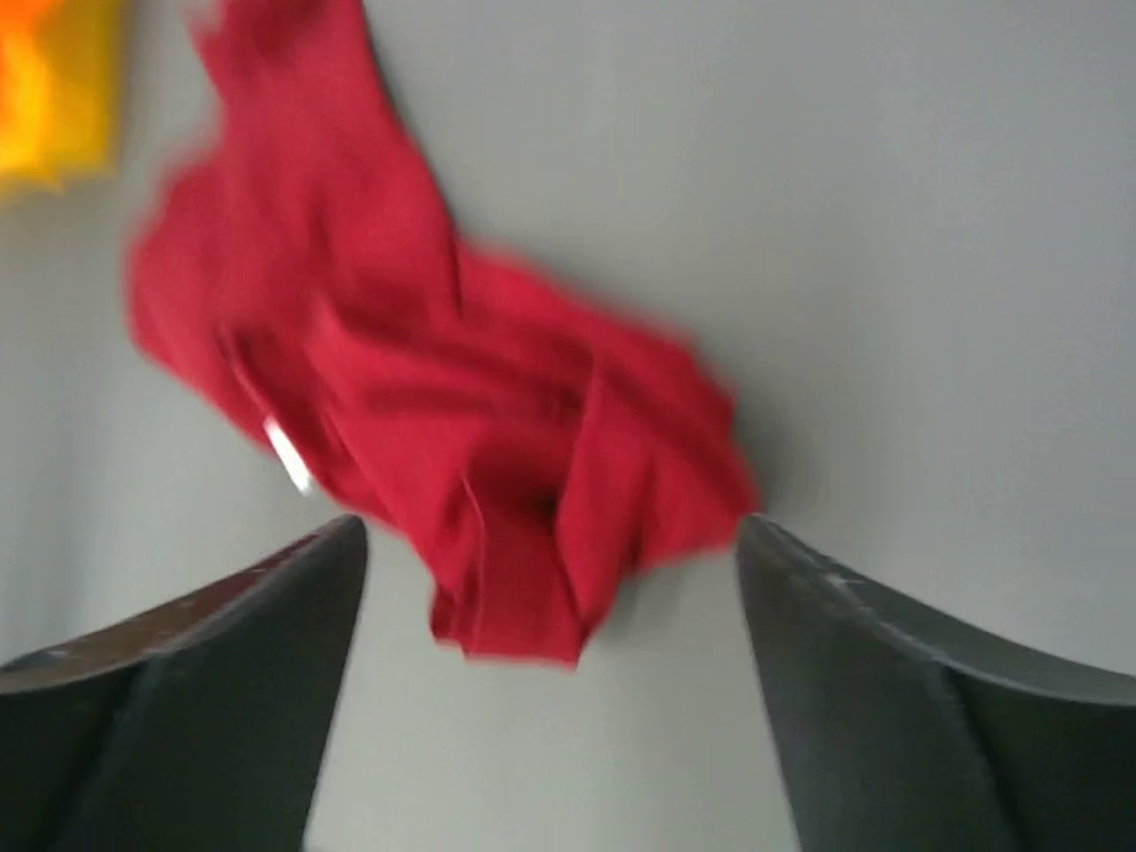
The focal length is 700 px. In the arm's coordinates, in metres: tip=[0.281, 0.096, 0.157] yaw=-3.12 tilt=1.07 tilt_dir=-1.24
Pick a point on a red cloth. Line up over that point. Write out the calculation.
Red cloth: pixel (542, 442)
Where the gripper would land: (714, 522)
Error right in the picture ~ -0.070 m
Error up in the picture ~ 0.032 m
Picture right, in the arm's axes = (cos(yaw), sin(yaw)) = (cos(-3.12), sin(-3.12)) = (-1.000, -0.022)
Picture up, in the arm's axes = (-sin(yaw), cos(yaw)) = (0.022, -1.000)
Move = error right * picture right + error up * picture up = -0.070 * (-1.000, -0.022) + 0.032 * (0.022, -1.000) = (0.071, -0.030) m
Target = tip + move = (0.281, 0.096) + (0.071, -0.030) = (0.352, 0.066) m
Distance to move = sqrt(0.071**2 + (-0.030)**2) = 0.077 m
Already lined up (within 0.02 m)? 0.077 >= 0.02, so no
